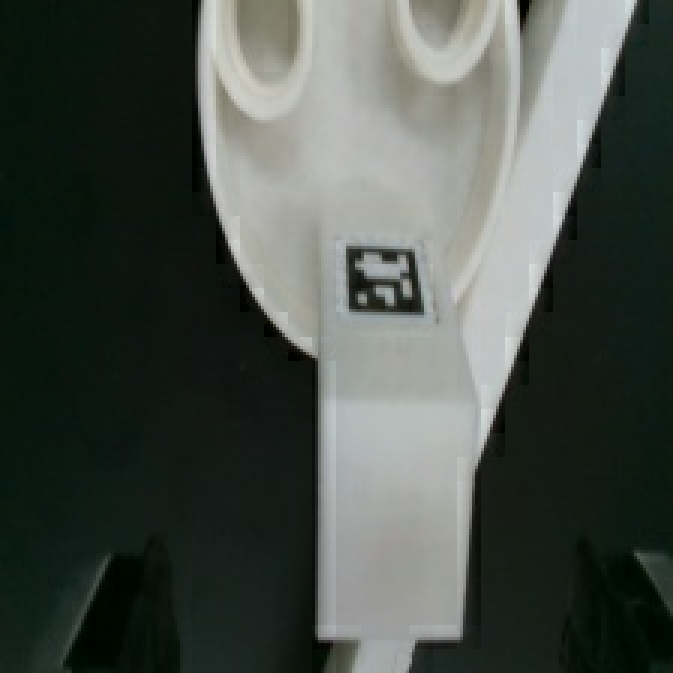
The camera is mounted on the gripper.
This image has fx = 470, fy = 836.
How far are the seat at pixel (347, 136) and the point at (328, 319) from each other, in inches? 2.5 in
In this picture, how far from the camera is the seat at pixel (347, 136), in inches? 6.6 in
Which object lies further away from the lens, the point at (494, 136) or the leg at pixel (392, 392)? the point at (494, 136)
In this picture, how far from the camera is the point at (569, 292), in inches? 7.6 in
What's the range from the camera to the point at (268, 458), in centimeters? 20.6 cm
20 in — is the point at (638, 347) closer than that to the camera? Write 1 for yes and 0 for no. 1
